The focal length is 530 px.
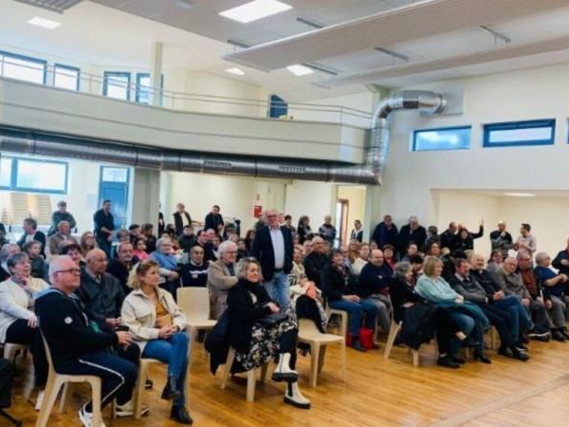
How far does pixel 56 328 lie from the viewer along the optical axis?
2.96 m

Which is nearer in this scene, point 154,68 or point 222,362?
point 222,362

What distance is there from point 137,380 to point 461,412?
2424 mm

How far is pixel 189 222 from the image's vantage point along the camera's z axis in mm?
10363

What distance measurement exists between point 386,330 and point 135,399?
3.31 meters

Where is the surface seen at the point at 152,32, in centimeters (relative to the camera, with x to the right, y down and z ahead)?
(-264, -360, 1047)

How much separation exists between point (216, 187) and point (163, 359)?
10493 mm

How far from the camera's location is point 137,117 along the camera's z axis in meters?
10.1

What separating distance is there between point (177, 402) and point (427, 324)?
275cm

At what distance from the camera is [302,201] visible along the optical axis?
1445cm

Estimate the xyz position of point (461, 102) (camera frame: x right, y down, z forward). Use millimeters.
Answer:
(3539, -2212, 10635)

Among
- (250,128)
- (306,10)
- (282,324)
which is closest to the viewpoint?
(282,324)

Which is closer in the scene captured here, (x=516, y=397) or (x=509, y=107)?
(x=516, y=397)

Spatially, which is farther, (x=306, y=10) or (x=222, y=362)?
(x=306, y=10)

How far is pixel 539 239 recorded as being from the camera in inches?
453

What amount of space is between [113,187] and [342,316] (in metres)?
9.41

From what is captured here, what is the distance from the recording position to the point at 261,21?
8002 millimetres

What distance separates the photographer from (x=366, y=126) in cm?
1202

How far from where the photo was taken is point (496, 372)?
17.3ft

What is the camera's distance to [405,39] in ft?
23.4

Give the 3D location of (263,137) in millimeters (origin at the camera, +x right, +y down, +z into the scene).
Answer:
(-444, -1583, 10931)

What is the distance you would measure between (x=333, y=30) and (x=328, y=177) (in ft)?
15.2

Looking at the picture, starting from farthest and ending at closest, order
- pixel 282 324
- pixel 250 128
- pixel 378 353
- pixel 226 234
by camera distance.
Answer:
pixel 250 128
pixel 226 234
pixel 378 353
pixel 282 324
